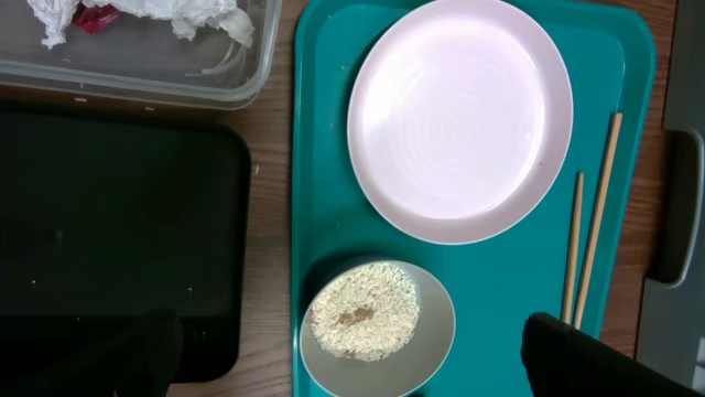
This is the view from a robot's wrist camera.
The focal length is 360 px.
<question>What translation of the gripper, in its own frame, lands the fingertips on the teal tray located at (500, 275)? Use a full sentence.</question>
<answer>Move 13.8 centimeters to the right, 13.8 centimeters down and 19.8 centimeters forward.</answer>
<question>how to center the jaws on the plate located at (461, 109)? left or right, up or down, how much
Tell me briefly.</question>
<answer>8.6 centimeters to the right and 1.1 centimeters up.</answer>
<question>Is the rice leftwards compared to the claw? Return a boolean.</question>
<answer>False</answer>
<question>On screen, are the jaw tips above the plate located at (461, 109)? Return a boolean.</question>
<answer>False.</answer>
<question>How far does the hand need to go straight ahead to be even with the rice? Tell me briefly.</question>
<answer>About 15.3 centimeters, forward only.</answer>
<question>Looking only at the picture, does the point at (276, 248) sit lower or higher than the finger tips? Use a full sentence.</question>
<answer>In the picture, the point at (276, 248) appears higher than the finger tips.</answer>
